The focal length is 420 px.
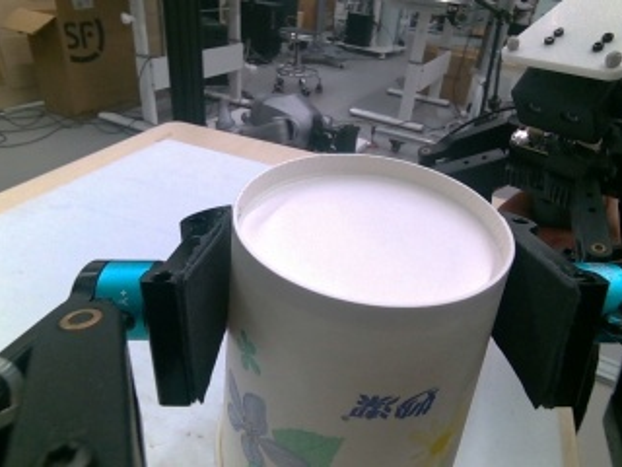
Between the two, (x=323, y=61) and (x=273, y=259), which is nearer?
(x=273, y=259)

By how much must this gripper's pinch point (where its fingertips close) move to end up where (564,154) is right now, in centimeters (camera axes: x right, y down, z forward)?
(11.4, -4.6, 9.2)

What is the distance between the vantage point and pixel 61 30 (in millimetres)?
2062

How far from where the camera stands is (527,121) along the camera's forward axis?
211mm

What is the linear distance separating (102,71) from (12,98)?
0.555 m

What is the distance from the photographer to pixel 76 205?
0.434 metres

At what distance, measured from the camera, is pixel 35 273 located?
344 millimetres

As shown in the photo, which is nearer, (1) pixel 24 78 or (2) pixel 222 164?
(2) pixel 222 164

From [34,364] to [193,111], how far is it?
1.425 meters

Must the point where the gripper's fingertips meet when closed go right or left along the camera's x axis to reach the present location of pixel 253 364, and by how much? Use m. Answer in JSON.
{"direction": "left", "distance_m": 0.022}

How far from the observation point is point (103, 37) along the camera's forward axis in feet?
7.408

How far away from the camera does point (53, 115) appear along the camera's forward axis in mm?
2339

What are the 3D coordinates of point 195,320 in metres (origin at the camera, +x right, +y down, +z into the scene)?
(-0.021, 0.016, 0.077)

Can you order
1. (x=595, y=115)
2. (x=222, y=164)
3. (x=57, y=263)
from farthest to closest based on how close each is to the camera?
(x=222, y=164), (x=57, y=263), (x=595, y=115)

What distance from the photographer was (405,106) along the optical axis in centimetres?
260.2

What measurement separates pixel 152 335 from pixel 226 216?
31mm

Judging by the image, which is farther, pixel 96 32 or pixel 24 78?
pixel 24 78

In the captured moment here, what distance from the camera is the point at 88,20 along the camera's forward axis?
2155 mm

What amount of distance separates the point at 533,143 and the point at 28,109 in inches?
112.38

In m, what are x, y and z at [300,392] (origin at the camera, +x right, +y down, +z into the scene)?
(-0.002, 0.030, 0.080)

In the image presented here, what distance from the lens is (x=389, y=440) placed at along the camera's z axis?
0.082m

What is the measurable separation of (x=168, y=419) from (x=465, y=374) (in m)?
0.217

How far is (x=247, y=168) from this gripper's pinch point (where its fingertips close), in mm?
451

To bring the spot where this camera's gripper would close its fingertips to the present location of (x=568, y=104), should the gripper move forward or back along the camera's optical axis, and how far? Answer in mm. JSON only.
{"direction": "forward", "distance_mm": 73}

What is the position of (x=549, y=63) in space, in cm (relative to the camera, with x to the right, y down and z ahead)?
(10.3, -7.4, 18.1)

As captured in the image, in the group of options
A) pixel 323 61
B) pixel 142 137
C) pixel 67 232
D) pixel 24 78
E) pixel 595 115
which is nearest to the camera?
pixel 595 115

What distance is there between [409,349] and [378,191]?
0.045 m
